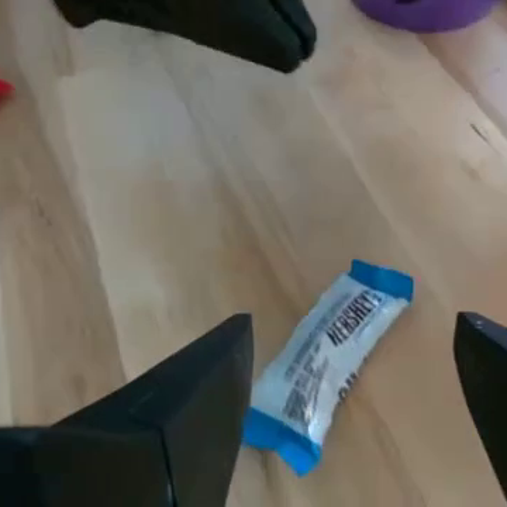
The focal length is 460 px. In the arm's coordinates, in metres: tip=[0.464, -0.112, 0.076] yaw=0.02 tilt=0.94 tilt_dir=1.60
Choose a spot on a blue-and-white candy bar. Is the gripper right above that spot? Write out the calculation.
Blue-and-white candy bar: at (330, 358)
Going straight down, the gripper lands at: (347, 418)
Error right in the picture ~ -0.007 m
Error up in the picture ~ 0.017 m
Picture right, in the arm's axes = (cos(yaw), sin(yaw)) = (cos(0.02), sin(0.02)) = (1.000, 0.020)
Picture up, in the arm's axes = (-sin(yaw), cos(yaw)) = (-0.020, 1.000)
Move = error right * picture right + error up * picture up = -0.007 * (1.000, 0.020) + 0.017 * (-0.020, 1.000) = (-0.007, 0.017) m
Goal = tip + move = (0.464, -0.112) + (-0.007, 0.017) = (0.457, -0.095) m
Distance to move = sqrt((-0.007)**2 + 0.017**2) = 0.018 m
Lined up (within 0.02 m)? 0.018 < 0.02, so yes
